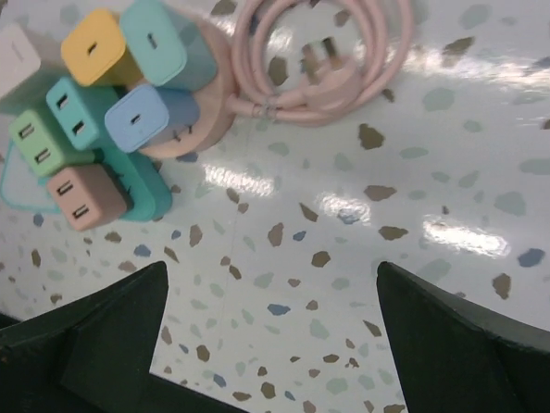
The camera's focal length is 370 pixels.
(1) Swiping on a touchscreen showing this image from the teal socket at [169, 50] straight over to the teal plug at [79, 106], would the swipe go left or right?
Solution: Left
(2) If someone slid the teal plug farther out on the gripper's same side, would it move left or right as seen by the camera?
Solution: Left
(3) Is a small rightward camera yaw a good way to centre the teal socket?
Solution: No
